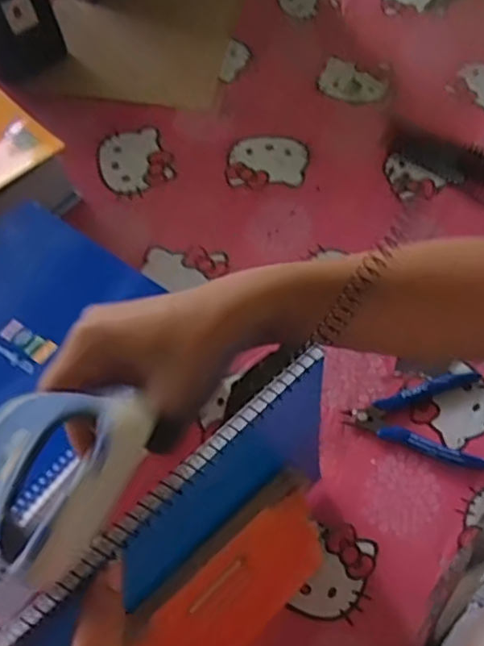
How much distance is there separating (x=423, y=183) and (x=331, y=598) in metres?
0.42

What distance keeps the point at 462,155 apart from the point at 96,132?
1.221ft

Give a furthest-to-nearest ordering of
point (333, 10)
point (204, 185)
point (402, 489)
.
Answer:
point (333, 10) > point (204, 185) > point (402, 489)

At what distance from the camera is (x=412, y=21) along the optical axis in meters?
0.79

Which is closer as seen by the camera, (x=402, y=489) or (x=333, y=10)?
(x=402, y=489)

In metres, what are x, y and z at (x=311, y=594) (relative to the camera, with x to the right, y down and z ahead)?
(0.051, 0.201, 0.435)

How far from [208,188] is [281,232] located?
0.09 meters

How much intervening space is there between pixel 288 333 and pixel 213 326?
0.151 ft

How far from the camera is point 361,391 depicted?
523 mm

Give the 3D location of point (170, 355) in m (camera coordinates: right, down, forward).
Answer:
(-0.032, 0.018, 0.317)

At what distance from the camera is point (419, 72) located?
73.0 centimetres

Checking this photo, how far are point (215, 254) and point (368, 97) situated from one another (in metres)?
0.27

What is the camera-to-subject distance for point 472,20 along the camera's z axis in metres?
0.78

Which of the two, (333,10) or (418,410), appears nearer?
(418,410)

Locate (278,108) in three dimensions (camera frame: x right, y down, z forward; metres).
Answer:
(0.046, -0.220, 0.715)

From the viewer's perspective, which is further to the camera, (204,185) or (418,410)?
(204,185)

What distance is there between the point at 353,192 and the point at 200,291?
360mm

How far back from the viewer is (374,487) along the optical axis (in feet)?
1.55

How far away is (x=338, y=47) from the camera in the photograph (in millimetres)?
758

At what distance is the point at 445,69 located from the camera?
0.72 metres

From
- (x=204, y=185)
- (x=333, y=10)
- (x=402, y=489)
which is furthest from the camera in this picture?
(x=333, y=10)

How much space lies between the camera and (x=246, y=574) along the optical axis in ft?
1.45

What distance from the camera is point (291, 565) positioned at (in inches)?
17.56
